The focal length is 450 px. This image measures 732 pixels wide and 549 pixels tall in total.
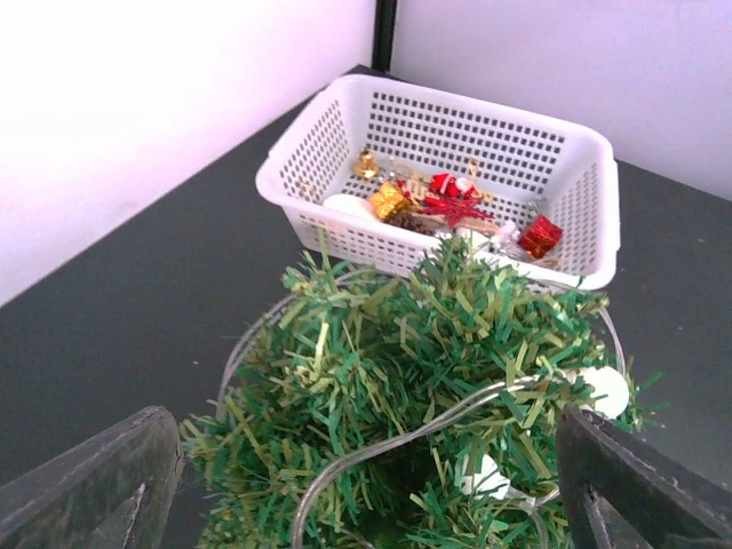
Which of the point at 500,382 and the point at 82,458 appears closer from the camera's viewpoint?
the point at 82,458

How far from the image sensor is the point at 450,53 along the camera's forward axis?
2.606 ft

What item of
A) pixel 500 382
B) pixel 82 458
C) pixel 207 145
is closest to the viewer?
pixel 82 458

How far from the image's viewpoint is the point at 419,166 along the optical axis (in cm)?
62.0

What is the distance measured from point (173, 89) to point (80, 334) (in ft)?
0.941

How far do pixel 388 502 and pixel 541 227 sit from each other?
407mm

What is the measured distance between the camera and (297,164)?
497mm

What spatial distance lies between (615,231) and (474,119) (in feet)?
0.767

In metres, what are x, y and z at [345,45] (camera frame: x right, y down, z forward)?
(-0.037, -0.397, 0.763)

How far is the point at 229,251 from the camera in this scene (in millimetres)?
515

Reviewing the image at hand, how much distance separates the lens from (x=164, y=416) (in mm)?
89

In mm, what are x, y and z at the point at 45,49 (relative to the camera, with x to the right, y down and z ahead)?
(-280, -198, 386)

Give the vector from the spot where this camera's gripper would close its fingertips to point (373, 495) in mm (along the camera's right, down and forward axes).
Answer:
(2, 51, 77)

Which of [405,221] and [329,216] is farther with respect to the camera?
[405,221]

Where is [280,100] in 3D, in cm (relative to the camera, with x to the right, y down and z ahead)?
(-13.1, -27.0, 67.9)

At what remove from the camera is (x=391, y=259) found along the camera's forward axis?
46.1cm

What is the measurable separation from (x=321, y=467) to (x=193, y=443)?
5.7 centimetres

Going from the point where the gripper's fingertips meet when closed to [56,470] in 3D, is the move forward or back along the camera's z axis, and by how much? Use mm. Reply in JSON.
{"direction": "back", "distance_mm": 31}

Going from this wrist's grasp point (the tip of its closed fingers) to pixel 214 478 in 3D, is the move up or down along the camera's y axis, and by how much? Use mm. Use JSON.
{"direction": "down", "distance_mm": 40}

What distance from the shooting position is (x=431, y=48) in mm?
808

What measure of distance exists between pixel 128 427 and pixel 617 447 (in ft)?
0.276

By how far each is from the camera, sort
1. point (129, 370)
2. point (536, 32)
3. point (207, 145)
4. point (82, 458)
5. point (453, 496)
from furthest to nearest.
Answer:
point (536, 32) > point (207, 145) > point (129, 370) > point (453, 496) > point (82, 458)

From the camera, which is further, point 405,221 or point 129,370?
point 405,221

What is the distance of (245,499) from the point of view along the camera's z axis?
158 mm

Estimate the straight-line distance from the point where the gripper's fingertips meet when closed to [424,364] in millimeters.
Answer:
46

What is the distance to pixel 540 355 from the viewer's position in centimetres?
12.1

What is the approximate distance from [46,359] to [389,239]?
341 mm
